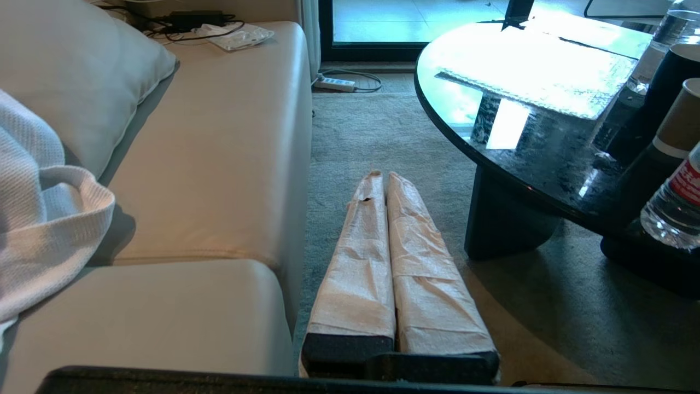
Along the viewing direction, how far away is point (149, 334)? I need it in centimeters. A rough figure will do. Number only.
33
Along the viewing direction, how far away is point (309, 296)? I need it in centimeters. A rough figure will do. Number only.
84
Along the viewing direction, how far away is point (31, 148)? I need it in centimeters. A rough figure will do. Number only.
39
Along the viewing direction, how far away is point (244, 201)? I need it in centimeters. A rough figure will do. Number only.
47
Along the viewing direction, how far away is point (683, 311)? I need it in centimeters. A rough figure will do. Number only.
82
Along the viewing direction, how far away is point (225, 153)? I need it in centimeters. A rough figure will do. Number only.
53
